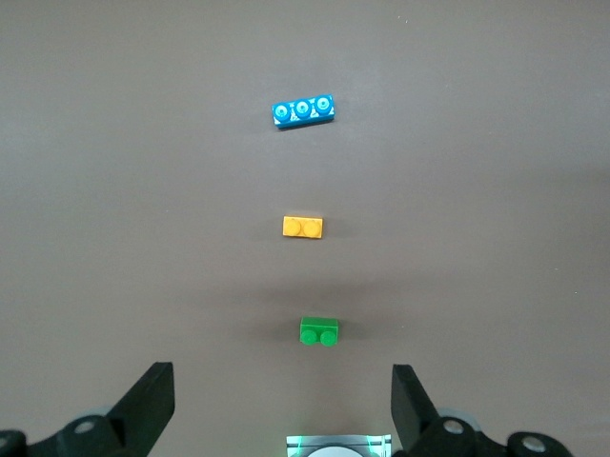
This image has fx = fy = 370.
Tell me which is bigger: the green two-stud brick or the block located at (315,109). Answer in JSON. -> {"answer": "block"}
Width of the block located at (315,109) greater than 6 centimeters? Answer in JSON. -> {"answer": false}
Give your best guess for how wide the green two-stud brick is. Measure in cm. Answer in JSON. -> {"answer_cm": 4.1}
